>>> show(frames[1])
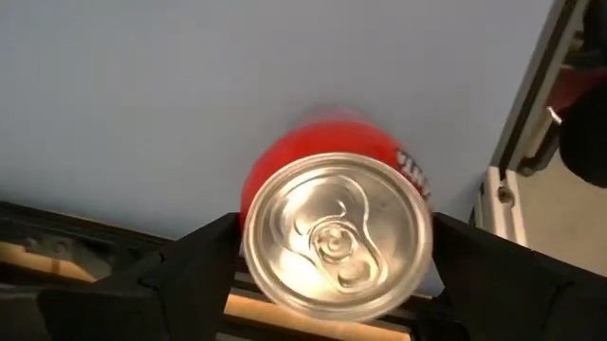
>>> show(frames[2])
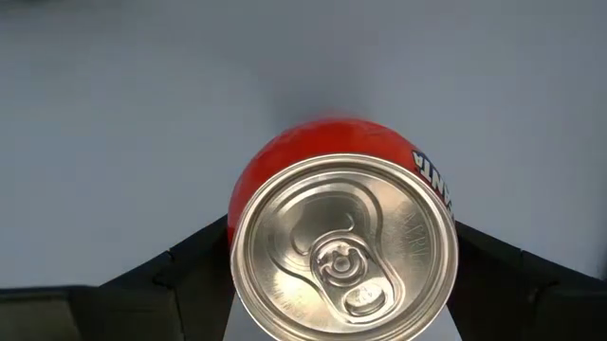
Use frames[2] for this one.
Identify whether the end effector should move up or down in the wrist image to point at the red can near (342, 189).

Up

